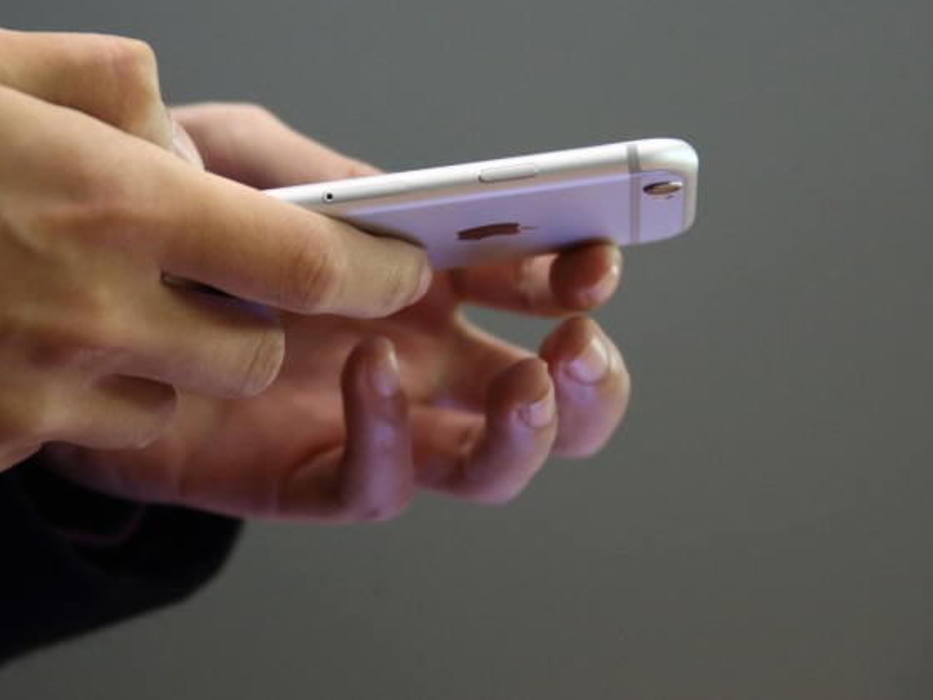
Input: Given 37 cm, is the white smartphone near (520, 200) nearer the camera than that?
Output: Yes.
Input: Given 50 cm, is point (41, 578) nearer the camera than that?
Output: Yes.
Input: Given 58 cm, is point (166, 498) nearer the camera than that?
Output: Yes.
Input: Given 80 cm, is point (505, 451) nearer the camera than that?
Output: Yes.
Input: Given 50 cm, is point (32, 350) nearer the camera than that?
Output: Yes.
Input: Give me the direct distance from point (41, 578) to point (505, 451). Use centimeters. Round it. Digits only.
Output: 11
